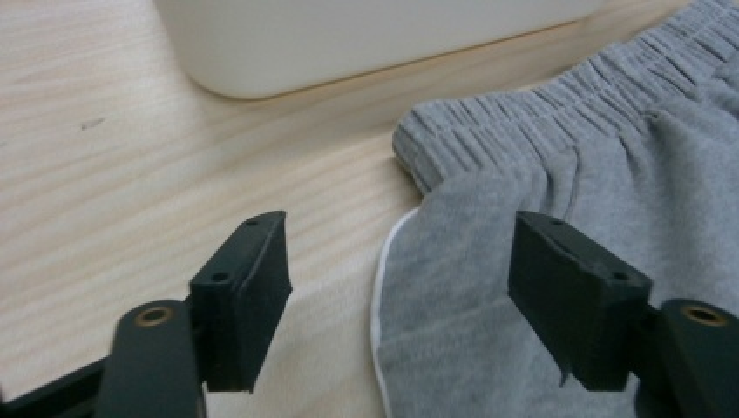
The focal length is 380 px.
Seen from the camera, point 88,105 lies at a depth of 0.162 m.
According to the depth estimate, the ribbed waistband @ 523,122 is 0.178 m from the camera.
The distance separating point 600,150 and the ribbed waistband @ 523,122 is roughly 0.039 m.
